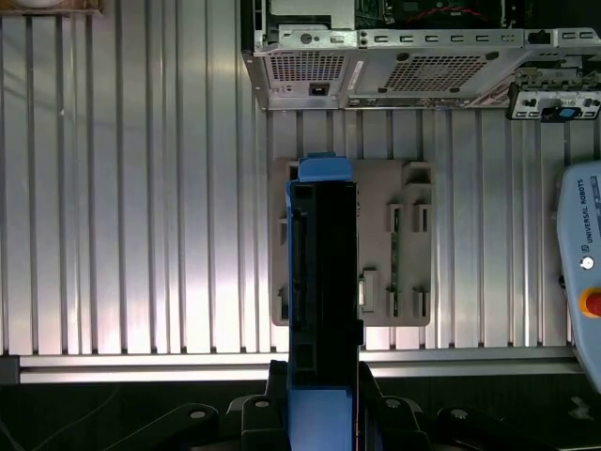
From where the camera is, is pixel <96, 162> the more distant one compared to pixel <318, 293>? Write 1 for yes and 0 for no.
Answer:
1
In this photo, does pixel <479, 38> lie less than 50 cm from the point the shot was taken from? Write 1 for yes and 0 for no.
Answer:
1
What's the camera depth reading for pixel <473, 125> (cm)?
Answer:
49.1 cm
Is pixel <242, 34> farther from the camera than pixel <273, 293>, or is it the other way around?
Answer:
pixel <273, 293>
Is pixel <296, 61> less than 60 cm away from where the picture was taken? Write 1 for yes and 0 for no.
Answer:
1
